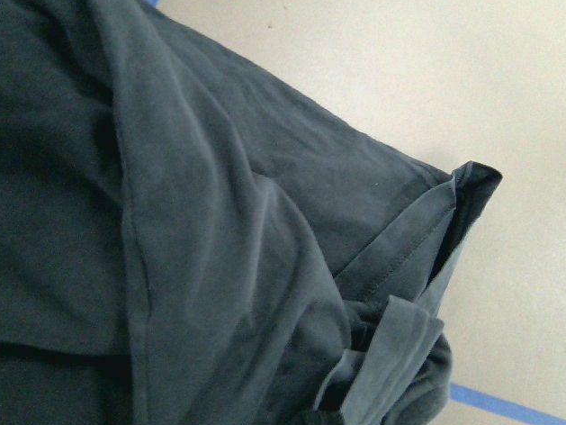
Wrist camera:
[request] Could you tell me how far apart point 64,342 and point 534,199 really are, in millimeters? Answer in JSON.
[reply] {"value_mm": 334}
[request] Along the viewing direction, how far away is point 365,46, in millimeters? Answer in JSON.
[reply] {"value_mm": 303}
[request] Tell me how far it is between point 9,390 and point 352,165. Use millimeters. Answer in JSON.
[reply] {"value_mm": 198}
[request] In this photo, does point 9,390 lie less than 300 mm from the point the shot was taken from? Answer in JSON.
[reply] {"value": true}
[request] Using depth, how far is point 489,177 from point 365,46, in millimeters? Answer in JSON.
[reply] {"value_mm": 128}
